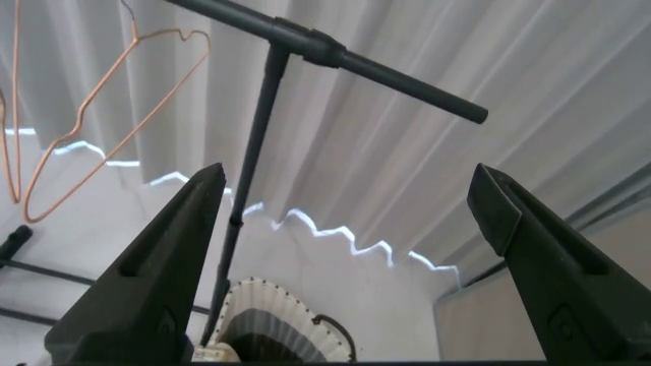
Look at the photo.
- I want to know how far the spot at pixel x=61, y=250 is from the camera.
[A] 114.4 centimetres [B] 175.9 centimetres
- [A]
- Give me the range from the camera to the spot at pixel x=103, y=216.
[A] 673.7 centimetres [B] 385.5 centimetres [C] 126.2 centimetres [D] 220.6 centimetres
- [C]
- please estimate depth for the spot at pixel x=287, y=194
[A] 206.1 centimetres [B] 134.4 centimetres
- [B]
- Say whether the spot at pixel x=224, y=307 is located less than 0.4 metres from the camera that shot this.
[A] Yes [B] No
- [B]
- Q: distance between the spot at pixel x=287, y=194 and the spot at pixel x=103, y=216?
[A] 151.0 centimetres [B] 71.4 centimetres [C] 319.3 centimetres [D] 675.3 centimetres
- [B]
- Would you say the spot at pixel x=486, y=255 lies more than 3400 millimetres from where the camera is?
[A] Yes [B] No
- [B]
